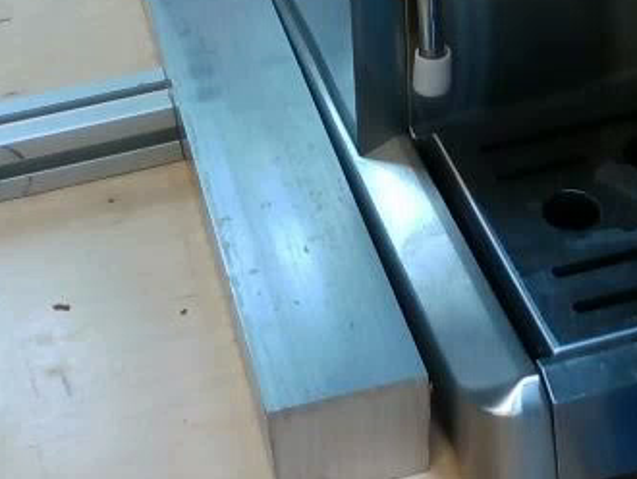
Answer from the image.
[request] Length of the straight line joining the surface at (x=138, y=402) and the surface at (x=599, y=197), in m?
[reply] About 0.176 meters.
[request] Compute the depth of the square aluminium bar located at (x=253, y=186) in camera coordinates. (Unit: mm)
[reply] About 420 millimeters.
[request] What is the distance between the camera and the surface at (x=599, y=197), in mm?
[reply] About 393 millimeters.
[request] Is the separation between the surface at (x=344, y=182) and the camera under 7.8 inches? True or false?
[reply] False.
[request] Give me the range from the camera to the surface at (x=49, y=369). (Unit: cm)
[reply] About 43.3 centimeters.
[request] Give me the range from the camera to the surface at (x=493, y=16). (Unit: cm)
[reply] About 40.1 centimeters.
